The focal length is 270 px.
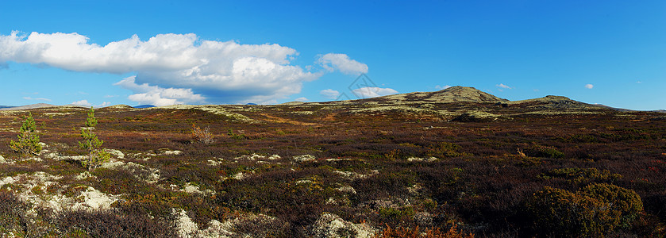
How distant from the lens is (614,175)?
380 inches

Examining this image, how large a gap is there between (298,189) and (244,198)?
6.07ft

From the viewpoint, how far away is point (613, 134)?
27.5 meters

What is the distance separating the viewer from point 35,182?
916cm

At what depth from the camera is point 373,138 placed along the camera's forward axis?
30359mm

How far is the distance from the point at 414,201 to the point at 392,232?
2701 millimetres

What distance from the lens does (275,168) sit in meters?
13.7

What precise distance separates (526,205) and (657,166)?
994cm

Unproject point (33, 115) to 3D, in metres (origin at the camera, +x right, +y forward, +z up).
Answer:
(-81.40, 74.31, 0.97)

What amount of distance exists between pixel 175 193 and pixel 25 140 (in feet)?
45.1

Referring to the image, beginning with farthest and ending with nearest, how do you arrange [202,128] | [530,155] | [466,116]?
[466,116]
[202,128]
[530,155]

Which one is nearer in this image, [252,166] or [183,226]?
[183,226]

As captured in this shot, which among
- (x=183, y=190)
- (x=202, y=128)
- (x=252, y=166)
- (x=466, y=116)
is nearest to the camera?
(x=183, y=190)

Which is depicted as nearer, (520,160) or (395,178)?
(395,178)

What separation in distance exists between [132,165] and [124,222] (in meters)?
8.96

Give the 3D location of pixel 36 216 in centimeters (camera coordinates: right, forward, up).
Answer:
(-696, 643, -231)

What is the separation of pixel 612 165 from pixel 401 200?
35.5 feet

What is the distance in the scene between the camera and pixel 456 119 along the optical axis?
70.1 m

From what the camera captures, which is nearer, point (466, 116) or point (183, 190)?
point (183, 190)

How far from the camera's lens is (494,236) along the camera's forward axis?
5.82 meters

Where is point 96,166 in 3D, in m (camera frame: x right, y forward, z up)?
(-11.39, 13.16, -2.31)

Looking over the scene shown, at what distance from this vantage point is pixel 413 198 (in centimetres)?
886

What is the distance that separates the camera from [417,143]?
24828 mm
